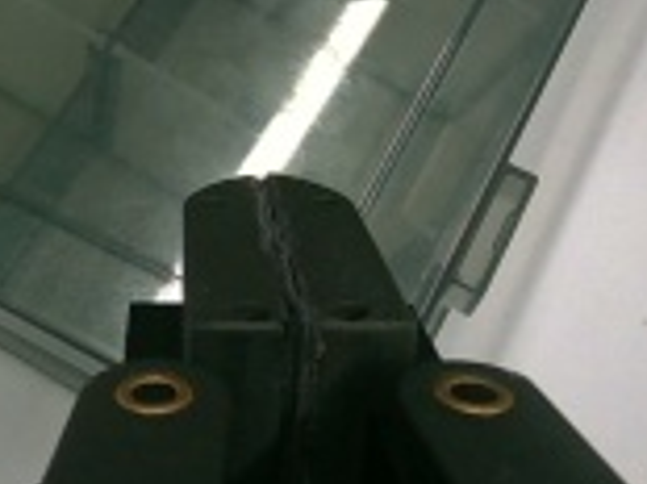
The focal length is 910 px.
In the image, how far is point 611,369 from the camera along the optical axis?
8.00 inches

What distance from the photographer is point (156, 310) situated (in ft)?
0.322

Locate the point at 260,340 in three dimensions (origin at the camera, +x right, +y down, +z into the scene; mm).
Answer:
(-6, 9, 87)

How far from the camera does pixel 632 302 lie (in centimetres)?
21.0

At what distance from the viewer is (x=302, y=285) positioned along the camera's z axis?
95 mm

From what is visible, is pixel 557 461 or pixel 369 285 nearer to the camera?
pixel 557 461

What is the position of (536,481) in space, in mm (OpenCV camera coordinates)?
(16, 18, 70)

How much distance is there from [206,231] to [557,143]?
0.131m

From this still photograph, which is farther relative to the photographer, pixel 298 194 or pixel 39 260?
pixel 39 260

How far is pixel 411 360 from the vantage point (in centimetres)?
8.9

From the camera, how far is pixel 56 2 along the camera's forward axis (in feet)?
0.635

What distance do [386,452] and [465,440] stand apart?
1.1cm

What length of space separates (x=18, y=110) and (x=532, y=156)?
115 millimetres

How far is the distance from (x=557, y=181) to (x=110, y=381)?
0.155 meters

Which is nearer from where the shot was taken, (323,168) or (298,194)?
(298,194)

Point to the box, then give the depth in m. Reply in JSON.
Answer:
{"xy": [148, 39], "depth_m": 0.197}

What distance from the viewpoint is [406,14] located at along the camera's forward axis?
0.707ft

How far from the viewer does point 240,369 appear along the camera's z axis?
87 mm
